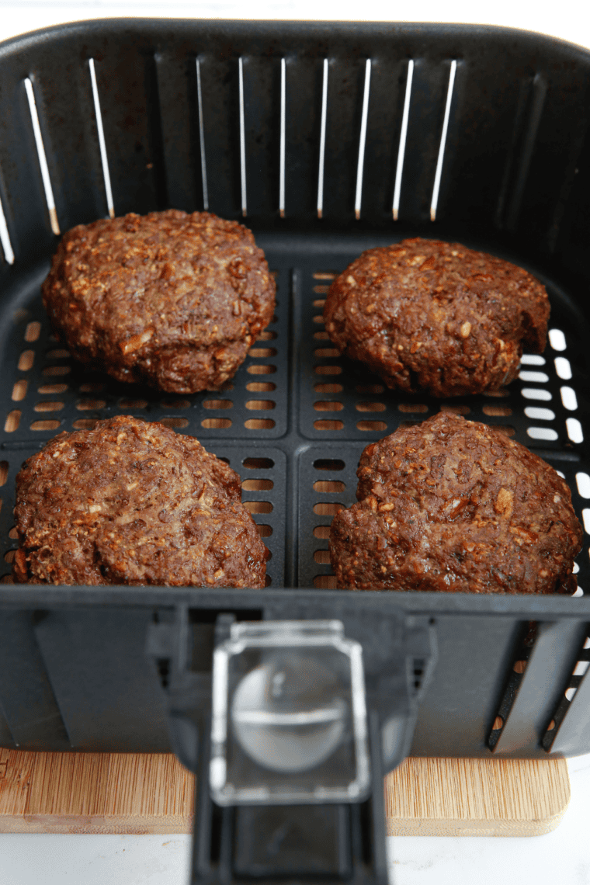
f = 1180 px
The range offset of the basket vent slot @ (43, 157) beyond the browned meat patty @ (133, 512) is 11.7 centimeters.
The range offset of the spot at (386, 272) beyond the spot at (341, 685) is 17.5 centimeters.
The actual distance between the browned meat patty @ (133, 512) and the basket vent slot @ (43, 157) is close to 20.6 centimeters.
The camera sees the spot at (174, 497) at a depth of 43.8 centimeters.
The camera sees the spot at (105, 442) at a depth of 44.6 centimeters.
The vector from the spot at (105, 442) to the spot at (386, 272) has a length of 14.9 centimeters.
